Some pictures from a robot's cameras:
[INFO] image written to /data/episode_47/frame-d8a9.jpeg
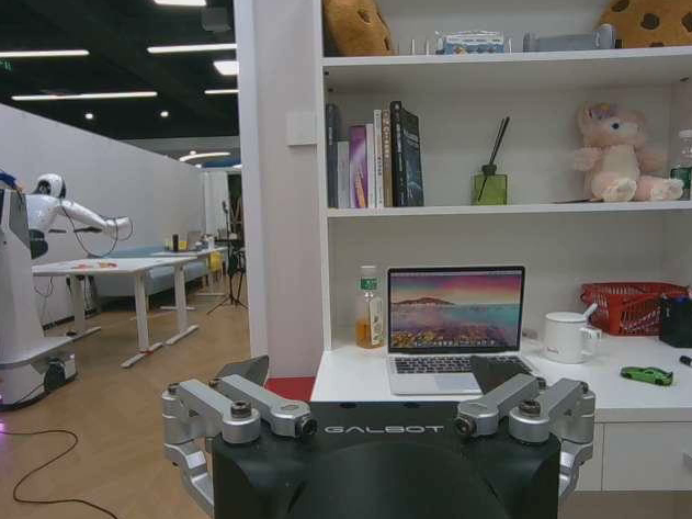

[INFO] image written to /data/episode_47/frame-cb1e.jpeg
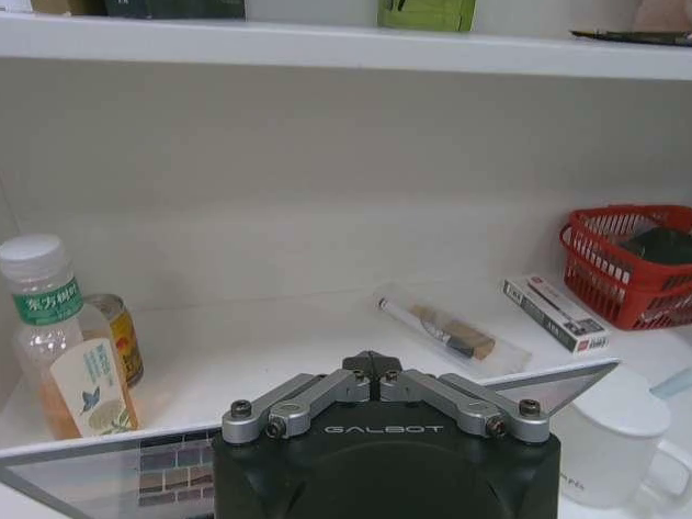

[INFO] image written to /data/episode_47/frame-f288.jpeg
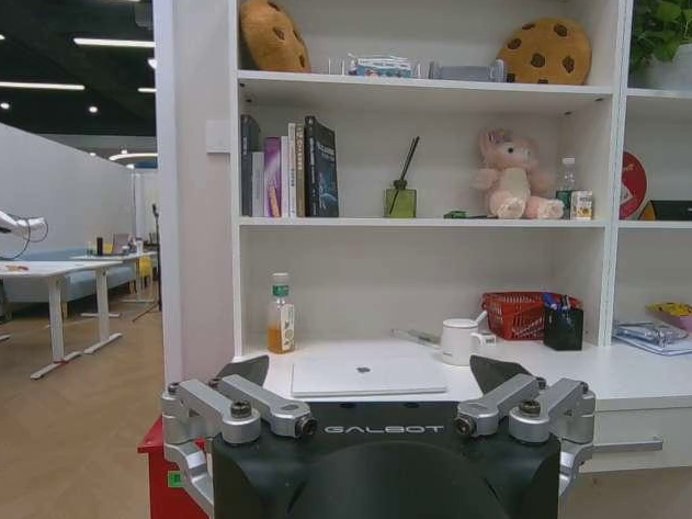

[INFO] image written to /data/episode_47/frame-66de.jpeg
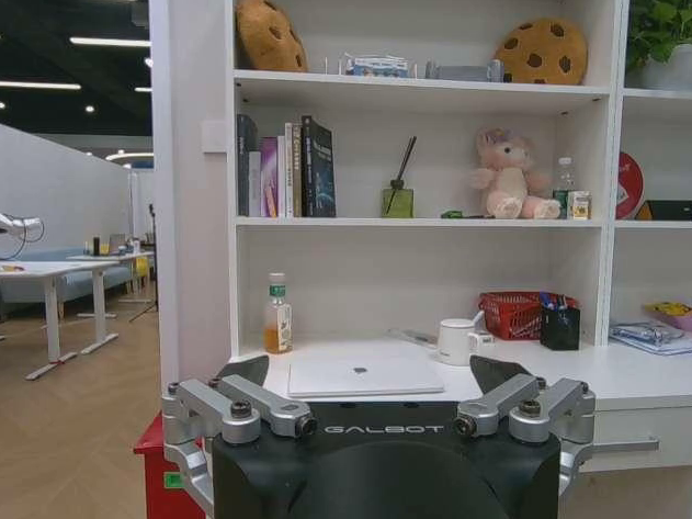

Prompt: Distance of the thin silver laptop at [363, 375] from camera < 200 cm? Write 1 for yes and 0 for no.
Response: 1

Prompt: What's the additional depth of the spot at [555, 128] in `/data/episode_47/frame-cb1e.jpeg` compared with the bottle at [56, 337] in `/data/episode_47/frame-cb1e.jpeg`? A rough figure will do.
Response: About 27 cm.

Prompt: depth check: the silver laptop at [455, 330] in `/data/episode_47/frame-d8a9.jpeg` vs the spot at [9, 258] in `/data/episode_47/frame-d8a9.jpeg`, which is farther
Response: The spot at [9, 258] in `/data/episode_47/frame-d8a9.jpeg`.

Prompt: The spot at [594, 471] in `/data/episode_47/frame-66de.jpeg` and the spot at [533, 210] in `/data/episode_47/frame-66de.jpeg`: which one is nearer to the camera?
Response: The spot at [594, 471] in `/data/episode_47/frame-66de.jpeg`.

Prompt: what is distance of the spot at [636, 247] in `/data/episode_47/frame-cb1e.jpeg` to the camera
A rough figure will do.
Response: About 66 cm.

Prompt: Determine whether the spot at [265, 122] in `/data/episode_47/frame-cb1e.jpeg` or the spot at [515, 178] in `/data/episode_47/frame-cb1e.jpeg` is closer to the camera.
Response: The spot at [265, 122] in `/data/episode_47/frame-cb1e.jpeg`.

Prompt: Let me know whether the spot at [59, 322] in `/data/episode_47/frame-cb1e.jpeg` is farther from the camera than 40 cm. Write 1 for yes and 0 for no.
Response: 0

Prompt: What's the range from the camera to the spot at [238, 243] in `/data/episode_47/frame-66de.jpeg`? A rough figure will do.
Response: About 108 cm.

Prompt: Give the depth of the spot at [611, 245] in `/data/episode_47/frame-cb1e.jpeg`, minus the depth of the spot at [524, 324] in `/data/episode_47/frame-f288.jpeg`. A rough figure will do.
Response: -66 cm.

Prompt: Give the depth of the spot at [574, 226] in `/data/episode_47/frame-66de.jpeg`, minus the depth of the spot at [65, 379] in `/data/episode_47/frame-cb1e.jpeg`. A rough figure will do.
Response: 83 cm.

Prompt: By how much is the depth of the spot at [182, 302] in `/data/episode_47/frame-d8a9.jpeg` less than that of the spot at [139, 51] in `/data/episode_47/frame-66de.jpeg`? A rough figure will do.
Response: 244 cm.

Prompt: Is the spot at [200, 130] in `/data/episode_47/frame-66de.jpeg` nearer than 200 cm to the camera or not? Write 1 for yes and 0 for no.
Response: 1

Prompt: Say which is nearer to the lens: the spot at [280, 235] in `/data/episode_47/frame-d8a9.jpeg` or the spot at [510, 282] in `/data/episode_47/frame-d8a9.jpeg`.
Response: The spot at [510, 282] in `/data/episode_47/frame-d8a9.jpeg`.

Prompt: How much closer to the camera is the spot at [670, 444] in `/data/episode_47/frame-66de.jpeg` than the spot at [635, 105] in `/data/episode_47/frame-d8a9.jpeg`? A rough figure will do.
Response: 36 cm.

